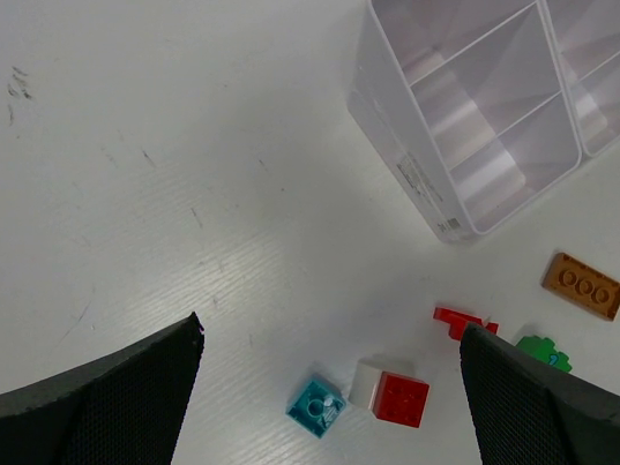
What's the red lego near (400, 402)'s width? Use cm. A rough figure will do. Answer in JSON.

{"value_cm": 4}

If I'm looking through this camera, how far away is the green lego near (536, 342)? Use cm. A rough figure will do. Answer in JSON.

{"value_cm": 35}

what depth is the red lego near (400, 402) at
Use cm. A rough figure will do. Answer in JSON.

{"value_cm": 32}

